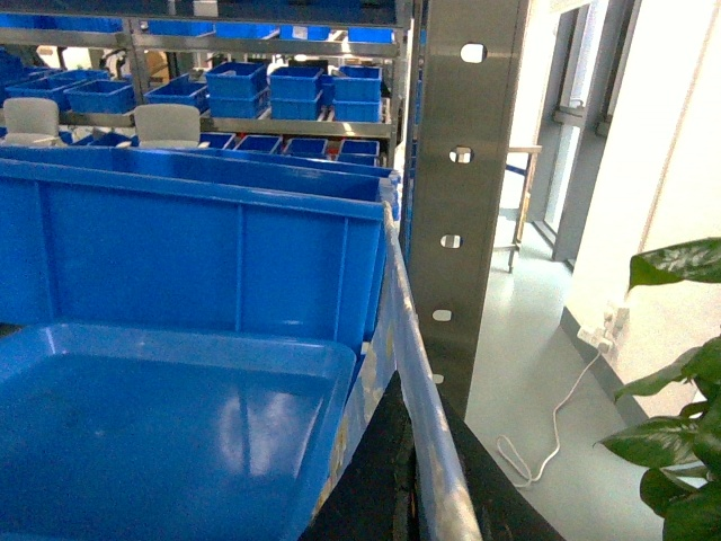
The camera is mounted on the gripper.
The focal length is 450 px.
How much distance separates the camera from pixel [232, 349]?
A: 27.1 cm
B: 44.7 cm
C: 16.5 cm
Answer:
B
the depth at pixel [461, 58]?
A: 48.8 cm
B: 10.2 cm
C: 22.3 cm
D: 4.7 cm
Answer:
C
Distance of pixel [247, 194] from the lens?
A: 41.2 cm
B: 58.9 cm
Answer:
A
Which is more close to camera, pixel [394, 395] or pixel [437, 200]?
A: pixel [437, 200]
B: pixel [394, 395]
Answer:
B
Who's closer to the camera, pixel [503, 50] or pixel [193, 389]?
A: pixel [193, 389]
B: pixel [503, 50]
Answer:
B
